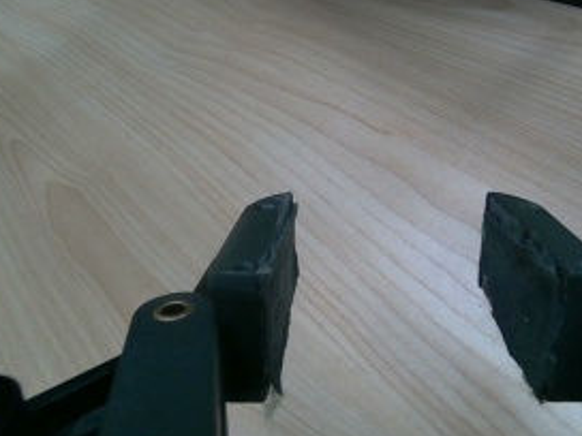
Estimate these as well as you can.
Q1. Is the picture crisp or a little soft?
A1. A little soft and grainy

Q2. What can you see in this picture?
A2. I can see a gripper's dark, worn fingers over a pale surface with a wood grain.

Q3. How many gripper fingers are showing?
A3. Two gripper fingers are showing.

Q4. How far from the camera would you say point (x=332, y=242) is? Answer in cm.
A4. 19.3 centimetres

Q5. how far away is the worktop at (x=114, y=110) from the camera in this shot
Answer in cm.
A5. 29.3 centimetres

Q6. Can you measure point (x=266, y=86) to the worktop at (x=114, y=110)? Answer in cm.
A6. 10.1 centimetres

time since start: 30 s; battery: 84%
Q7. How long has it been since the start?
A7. 30 seconds

